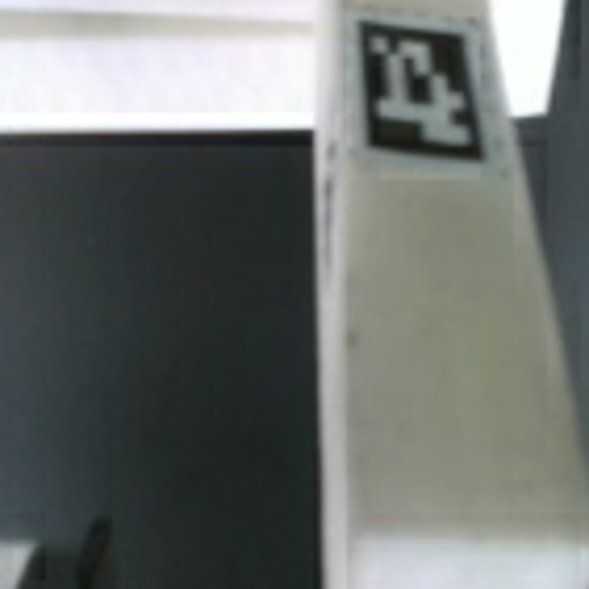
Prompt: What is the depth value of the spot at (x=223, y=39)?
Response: Approx. 0.191 metres.

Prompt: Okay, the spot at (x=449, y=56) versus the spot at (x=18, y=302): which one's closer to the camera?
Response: The spot at (x=449, y=56).

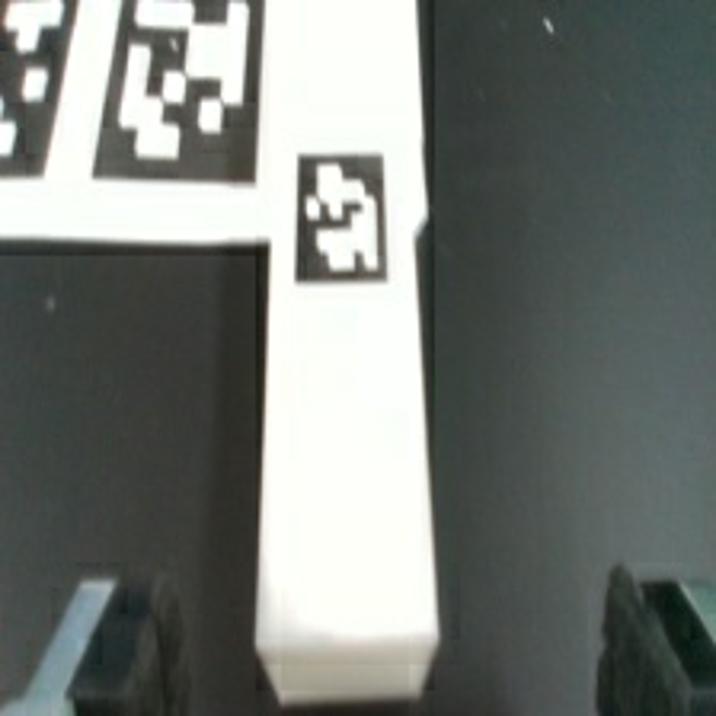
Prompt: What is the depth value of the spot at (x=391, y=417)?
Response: Approx. 0.095 metres.

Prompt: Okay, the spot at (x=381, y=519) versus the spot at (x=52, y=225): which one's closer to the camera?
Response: The spot at (x=381, y=519).

